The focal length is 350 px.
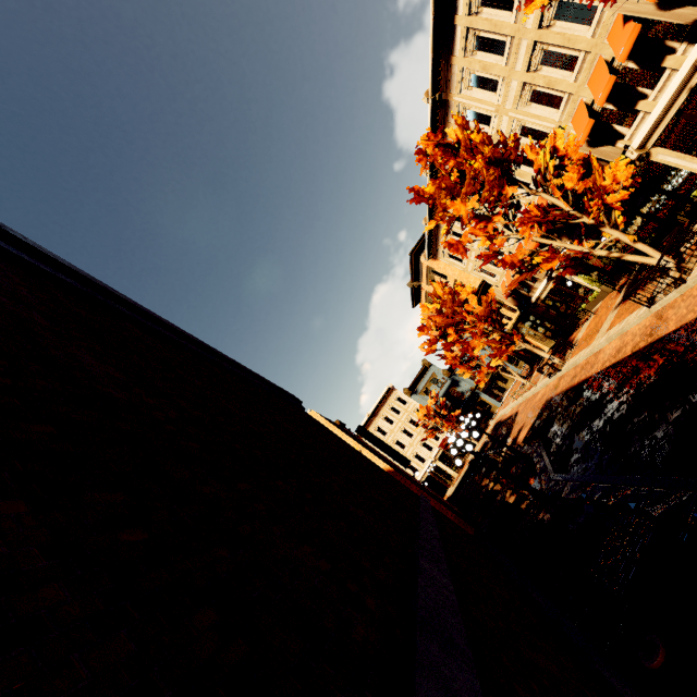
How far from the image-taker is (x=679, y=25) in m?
11.5

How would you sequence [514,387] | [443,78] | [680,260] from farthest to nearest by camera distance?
[514,387]
[443,78]
[680,260]

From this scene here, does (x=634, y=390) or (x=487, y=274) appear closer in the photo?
(x=634, y=390)

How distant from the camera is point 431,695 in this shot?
4.87 ft

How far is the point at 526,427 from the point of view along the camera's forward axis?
22812 mm

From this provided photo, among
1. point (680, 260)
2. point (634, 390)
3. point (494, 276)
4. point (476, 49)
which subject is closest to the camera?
point (634, 390)

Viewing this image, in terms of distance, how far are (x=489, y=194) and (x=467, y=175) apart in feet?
4.04

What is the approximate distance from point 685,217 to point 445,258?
60.3 ft

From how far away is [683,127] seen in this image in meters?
13.7

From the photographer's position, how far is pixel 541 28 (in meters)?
13.7

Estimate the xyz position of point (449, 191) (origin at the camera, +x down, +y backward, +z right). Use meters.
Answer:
(-6.82, -15.10, 4.37)

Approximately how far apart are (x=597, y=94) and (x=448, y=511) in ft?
67.2

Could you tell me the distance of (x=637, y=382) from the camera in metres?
11.1

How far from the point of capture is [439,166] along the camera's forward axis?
14.5m

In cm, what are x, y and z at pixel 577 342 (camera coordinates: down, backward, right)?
(-39, -2261, 1487)

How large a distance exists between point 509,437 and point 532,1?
25184mm

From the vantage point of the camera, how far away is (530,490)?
37.3 ft

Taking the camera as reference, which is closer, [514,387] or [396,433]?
[514,387]

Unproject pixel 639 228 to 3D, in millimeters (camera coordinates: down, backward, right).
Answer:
(-6291, -18219, 15230)

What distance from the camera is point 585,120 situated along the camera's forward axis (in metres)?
14.7

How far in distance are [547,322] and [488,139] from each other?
20753mm

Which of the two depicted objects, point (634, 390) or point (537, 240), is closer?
point (634, 390)

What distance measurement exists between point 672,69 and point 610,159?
3242 mm
